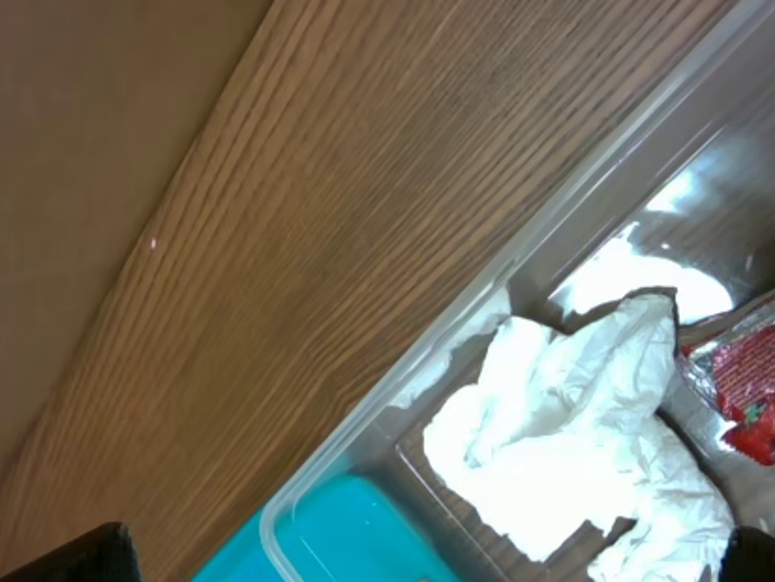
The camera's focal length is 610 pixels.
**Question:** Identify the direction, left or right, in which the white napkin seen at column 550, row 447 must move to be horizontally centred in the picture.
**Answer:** Left

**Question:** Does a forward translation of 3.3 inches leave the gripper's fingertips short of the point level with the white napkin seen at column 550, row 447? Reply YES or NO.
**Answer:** YES

